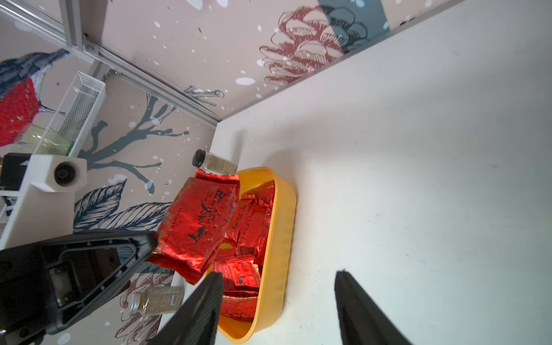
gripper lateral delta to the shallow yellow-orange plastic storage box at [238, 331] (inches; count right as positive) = -2.3
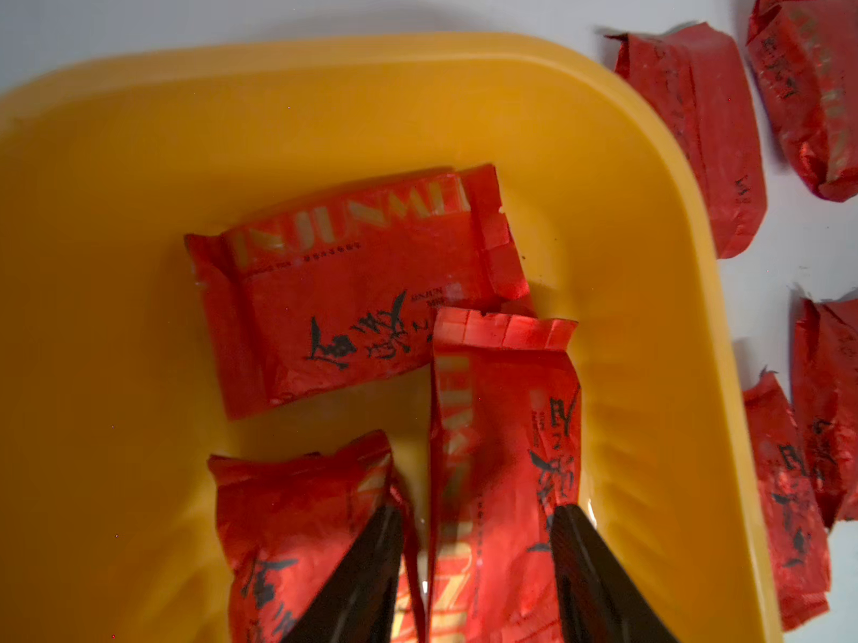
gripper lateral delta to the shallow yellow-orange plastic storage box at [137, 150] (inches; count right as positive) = -2.9
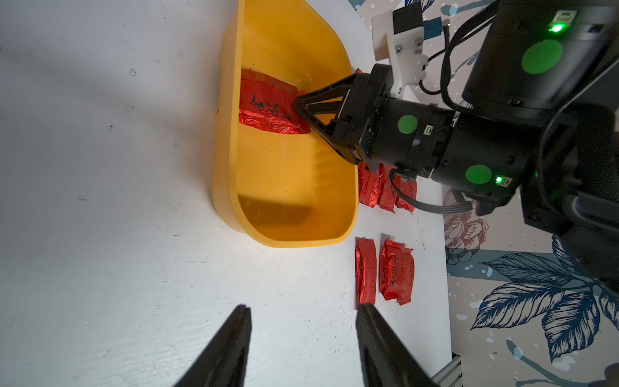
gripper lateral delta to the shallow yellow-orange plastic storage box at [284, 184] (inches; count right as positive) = -1.0
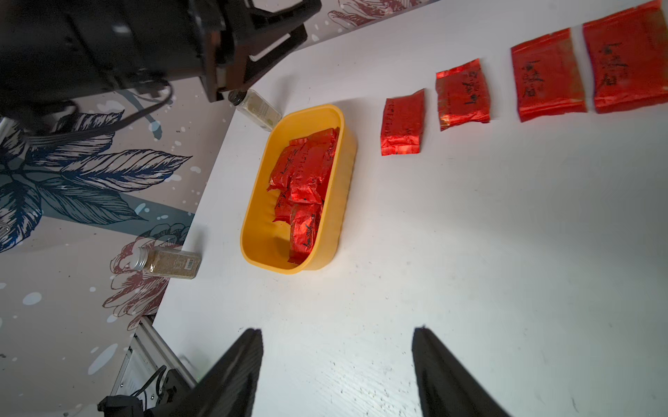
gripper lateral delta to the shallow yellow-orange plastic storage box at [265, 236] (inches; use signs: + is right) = -4.6
